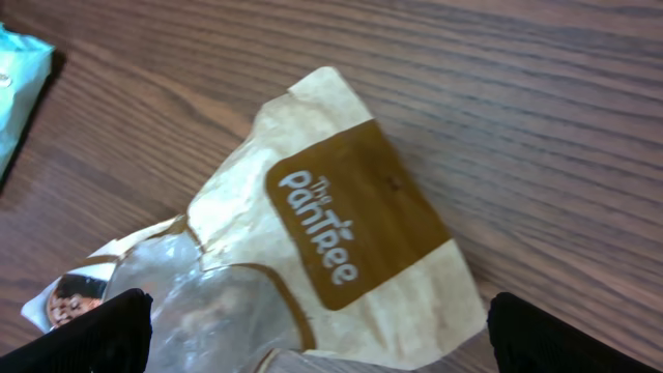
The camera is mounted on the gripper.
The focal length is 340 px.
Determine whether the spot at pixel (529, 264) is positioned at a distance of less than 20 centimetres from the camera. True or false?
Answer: True
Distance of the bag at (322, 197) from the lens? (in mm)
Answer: 148 millimetres
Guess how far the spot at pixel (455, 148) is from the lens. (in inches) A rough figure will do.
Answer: 7 inches
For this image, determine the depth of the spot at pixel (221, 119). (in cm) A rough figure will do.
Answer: 20 centimetres
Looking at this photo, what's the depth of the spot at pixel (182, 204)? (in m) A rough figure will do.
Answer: 0.21 metres
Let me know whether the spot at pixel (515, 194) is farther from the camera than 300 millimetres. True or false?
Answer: False
